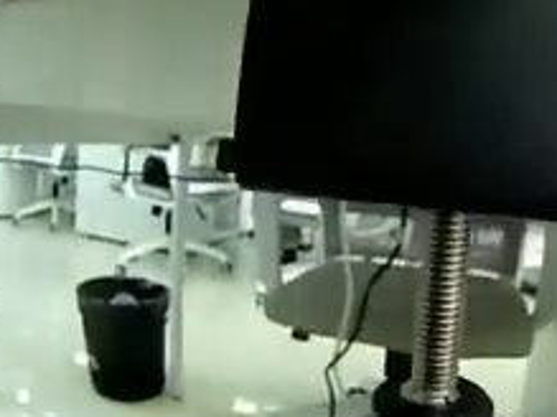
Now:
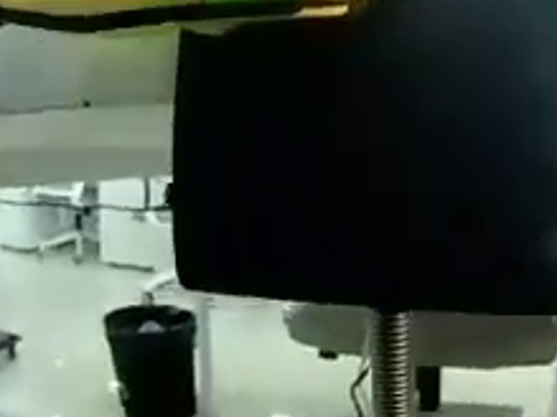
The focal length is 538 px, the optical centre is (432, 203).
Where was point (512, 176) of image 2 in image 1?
out of view
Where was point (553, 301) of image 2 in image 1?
out of view
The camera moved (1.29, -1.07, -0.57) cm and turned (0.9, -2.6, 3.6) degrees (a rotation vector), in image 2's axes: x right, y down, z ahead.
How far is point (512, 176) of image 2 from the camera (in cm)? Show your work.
In image 1: out of view, so can't triangulate
Depth by eye ≈ 6.0 cm
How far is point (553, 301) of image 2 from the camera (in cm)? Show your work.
In image 1: out of view, so can't triangulate
Depth by eye ≈ 6.1 cm
